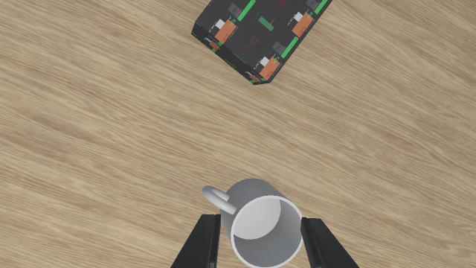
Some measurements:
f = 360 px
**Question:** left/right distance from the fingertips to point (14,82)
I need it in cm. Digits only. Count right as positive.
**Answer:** -25.4

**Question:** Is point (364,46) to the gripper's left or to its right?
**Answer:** right

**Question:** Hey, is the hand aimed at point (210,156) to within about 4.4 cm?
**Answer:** No

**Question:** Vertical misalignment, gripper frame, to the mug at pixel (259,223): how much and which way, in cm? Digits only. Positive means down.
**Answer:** 15.6

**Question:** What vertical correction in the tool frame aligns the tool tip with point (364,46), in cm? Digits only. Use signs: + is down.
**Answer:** -5.6

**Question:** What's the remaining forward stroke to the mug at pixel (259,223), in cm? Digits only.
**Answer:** 25.1

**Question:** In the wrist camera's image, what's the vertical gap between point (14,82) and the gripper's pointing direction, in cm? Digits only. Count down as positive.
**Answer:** -2.4

